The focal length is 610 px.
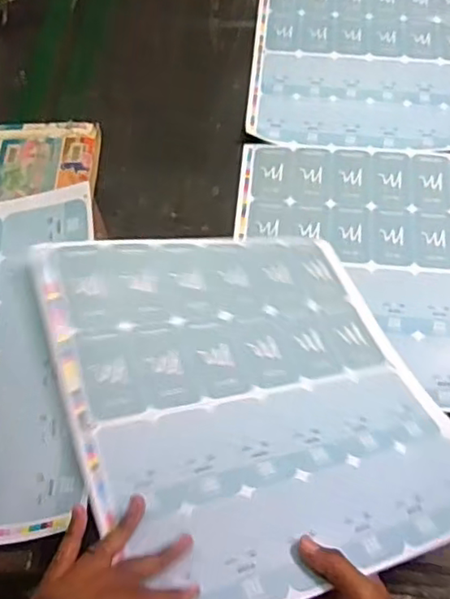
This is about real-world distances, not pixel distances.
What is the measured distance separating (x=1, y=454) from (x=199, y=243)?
0.31 meters

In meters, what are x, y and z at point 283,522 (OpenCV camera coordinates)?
(0.050, 0.187, 0.490)

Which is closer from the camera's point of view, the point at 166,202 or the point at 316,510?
the point at 316,510

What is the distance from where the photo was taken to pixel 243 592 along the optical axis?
1.454 ft

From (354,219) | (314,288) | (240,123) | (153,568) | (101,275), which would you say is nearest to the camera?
(153,568)

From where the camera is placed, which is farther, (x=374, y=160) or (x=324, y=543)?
(x=374, y=160)

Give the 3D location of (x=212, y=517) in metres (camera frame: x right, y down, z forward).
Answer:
(-0.010, 0.182, 0.487)

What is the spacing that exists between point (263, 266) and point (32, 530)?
37.5 cm

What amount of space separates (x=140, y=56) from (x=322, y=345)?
23.74 inches

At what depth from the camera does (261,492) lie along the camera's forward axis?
0.51 m

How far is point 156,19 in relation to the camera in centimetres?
104.9

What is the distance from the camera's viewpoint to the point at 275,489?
1.683 ft

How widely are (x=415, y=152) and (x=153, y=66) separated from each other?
425 mm

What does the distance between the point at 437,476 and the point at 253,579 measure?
0.675 feet

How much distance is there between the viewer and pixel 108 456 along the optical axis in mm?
508

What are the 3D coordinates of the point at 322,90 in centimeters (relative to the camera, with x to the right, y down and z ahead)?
(14.7, -31.2, 95.0)

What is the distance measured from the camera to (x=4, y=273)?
627 millimetres

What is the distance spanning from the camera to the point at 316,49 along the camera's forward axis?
1002 millimetres

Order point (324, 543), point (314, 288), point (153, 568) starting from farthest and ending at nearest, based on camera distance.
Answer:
point (314, 288) → point (324, 543) → point (153, 568)

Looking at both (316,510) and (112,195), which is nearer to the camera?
(316,510)

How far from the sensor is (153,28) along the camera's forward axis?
1037 millimetres

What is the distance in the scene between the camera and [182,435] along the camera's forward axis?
0.54 metres

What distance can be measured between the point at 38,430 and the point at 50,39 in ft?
2.42
